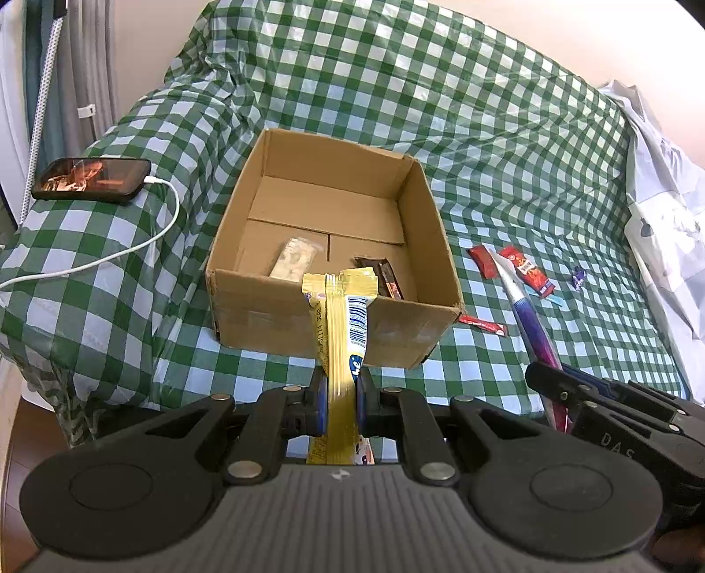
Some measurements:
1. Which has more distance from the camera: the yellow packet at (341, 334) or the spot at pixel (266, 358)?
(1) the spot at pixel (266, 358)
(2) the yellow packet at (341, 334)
(1) the spot at pixel (266, 358)
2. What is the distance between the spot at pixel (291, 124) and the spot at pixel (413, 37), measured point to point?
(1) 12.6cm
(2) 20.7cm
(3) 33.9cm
(3) 33.9cm
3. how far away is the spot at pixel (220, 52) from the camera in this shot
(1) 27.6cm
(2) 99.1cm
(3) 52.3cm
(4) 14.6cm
(3) 52.3cm
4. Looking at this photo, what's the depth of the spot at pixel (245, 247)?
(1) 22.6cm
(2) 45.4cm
(2) 45.4cm
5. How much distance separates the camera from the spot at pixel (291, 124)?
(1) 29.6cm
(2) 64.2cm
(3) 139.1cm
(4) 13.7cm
(2) 64.2cm
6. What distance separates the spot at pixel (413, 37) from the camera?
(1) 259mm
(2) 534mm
(2) 534mm
